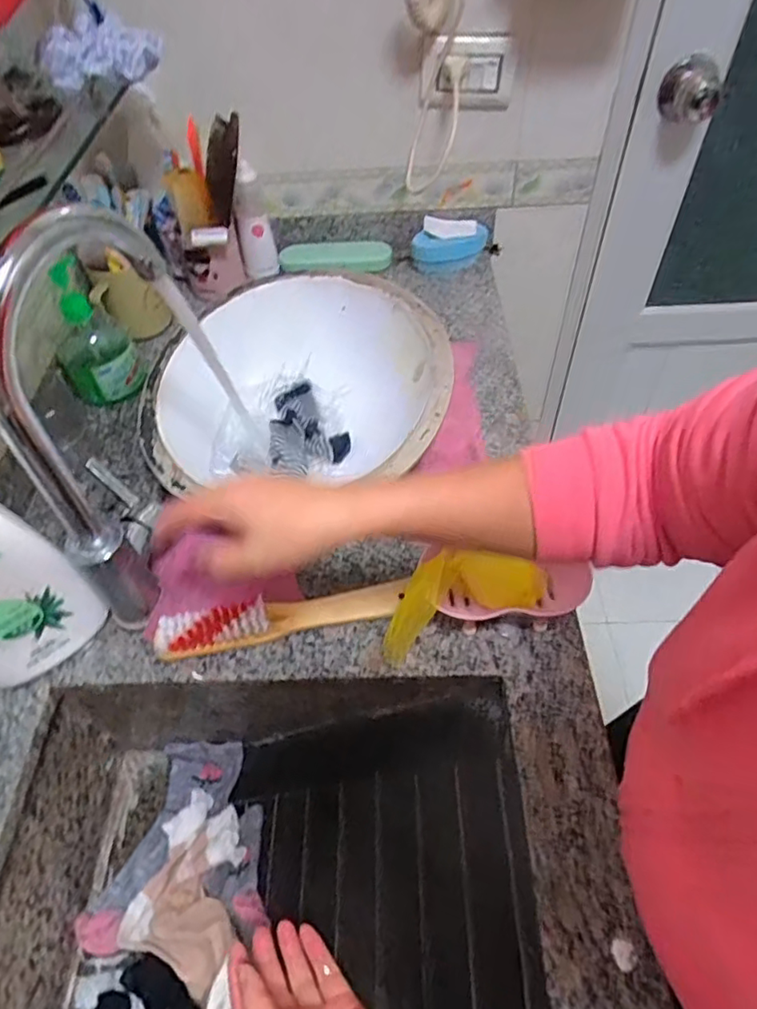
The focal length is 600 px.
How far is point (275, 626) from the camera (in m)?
0.527
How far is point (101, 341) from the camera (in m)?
0.671
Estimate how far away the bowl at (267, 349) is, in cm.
72.1
